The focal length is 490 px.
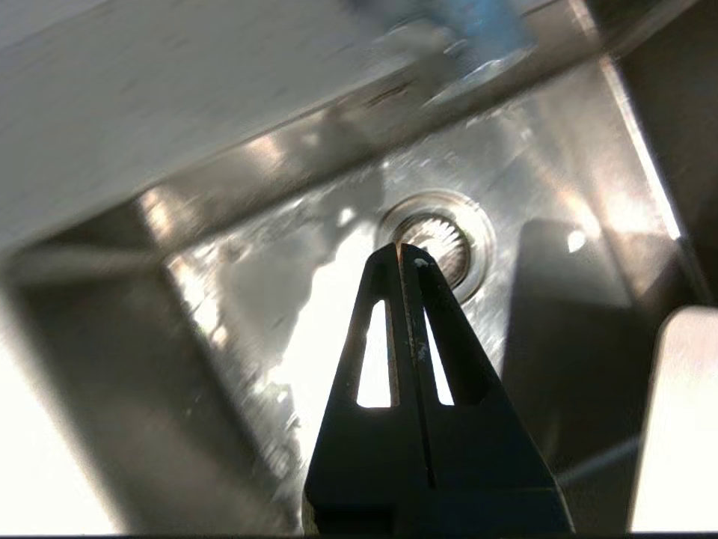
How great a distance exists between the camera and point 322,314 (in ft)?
1.573

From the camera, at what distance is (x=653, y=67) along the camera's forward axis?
42.3cm

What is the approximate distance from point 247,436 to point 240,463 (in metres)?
0.027

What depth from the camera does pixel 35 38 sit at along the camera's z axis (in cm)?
24.8

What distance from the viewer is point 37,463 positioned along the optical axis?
0.267 meters

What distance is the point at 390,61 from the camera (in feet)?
0.851

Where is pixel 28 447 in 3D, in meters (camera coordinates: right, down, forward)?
(-0.183, 0.098, 0.267)

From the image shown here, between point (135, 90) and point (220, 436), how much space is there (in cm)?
32.7

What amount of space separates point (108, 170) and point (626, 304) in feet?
1.559

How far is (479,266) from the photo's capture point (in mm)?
485

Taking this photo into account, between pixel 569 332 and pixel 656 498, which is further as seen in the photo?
pixel 569 332

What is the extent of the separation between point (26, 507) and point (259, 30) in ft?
0.946

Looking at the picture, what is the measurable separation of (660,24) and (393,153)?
239 millimetres

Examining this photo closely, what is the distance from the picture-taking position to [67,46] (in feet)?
0.817

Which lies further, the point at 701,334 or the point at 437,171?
the point at 437,171

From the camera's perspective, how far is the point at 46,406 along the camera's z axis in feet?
0.886

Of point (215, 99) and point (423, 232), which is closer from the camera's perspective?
point (215, 99)

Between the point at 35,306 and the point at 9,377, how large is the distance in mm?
47

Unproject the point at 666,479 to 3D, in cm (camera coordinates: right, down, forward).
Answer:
(17.6, 12.0, 27.4)

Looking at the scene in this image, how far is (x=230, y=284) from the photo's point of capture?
18.67 inches

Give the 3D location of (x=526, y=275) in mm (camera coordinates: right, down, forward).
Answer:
(168, 6, 488)
